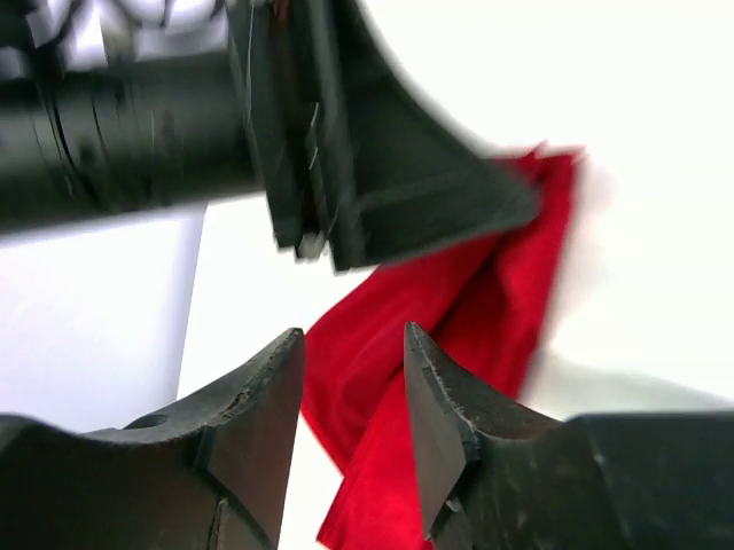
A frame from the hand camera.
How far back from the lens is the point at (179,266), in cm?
Roughly 69.9 cm.
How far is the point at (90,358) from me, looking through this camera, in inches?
Approximately 25.6 in.
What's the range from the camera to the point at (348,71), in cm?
14.1 cm or so.
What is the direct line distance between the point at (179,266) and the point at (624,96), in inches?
That's roughly 25.7 in.
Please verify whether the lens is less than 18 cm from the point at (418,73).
no
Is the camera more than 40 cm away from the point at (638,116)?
no
